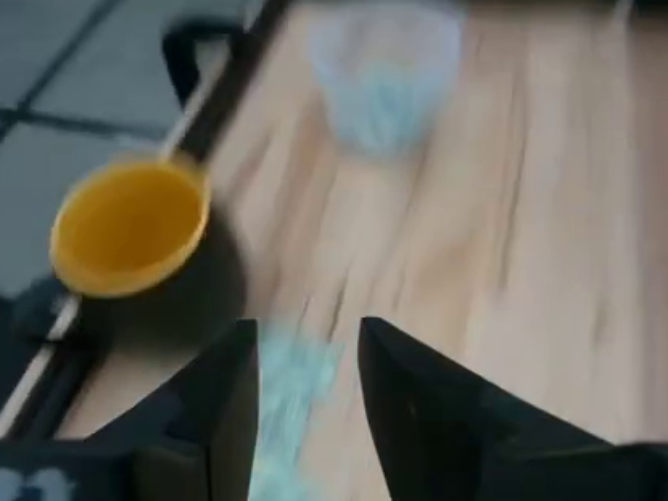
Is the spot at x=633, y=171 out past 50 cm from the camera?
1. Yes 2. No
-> 2.
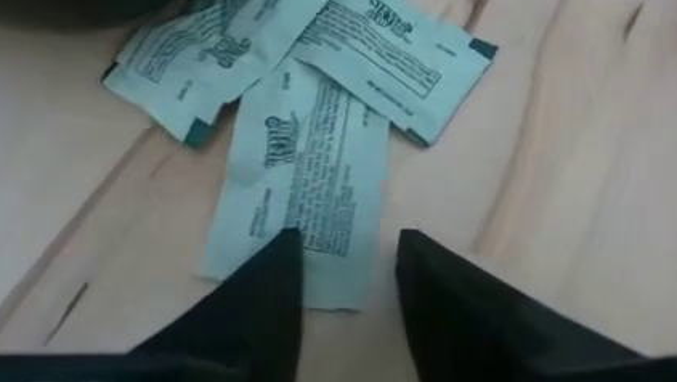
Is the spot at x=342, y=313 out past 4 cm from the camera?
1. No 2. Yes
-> 2.
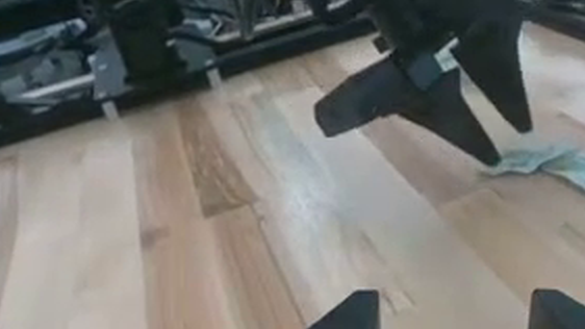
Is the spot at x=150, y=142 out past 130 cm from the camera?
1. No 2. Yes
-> 1.
